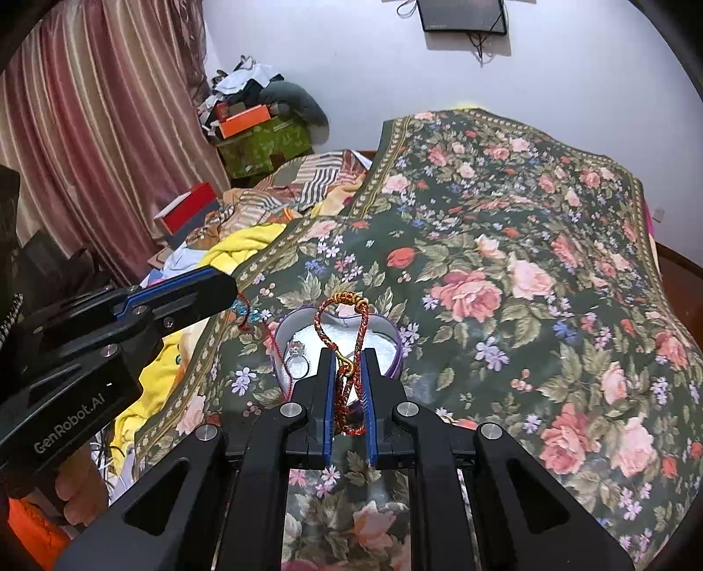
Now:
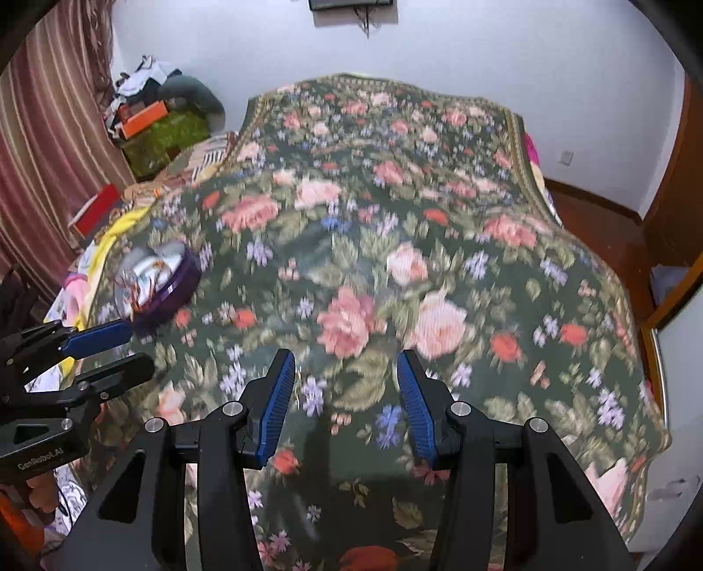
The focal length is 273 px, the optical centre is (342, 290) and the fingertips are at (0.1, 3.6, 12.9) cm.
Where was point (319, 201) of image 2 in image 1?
[537, 293]
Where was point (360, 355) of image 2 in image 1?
[577, 472]
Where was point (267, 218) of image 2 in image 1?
[493, 308]
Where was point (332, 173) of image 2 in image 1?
[531, 252]
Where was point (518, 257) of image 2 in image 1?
[681, 380]
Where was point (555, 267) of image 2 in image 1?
[694, 387]
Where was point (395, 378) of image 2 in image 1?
[603, 495]
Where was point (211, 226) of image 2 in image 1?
[413, 298]
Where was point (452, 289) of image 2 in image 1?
[647, 414]
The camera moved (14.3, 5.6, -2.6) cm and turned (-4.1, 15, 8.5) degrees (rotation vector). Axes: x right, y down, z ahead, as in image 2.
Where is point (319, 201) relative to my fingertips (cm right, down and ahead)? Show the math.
Match in image 1: (537, 293)
Lens distortion: too large to triangulate
Depth by eye ~ 27.1 cm
Right of the camera ~ -2.4 cm
Down from the camera ~ -9.2 cm
Offset = (right, down, depth) - fingertips = (-2.4, -9.2, 27.1) - (0.1, 3.6, 12.9) = (-2.5, -12.8, 14.2) cm
If I closed now, would that point be between the fingertips? no
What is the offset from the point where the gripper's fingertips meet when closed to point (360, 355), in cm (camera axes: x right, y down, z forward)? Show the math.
Match in image 1: (577, 472)
Lens distortion: too large to triangulate
Depth by eye ~ 18.4 cm
Right of the camera = (x - centre x) * depth / focal length = (360 - 342) * 18.4 / 273 = 1.2 cm
Down from the camera = (y - centre y) * depth / focal length = (355 - 290) * 18.4 / 273 = 4.4 cm
Offset = (right, down, depth) - fingertips = (1.2, 4.4, 18.4) - (0.1, 3.6, 12.9) = (1.1, 0.8, 5.5) cm
If I closed now, would that point be between the fingertips? no
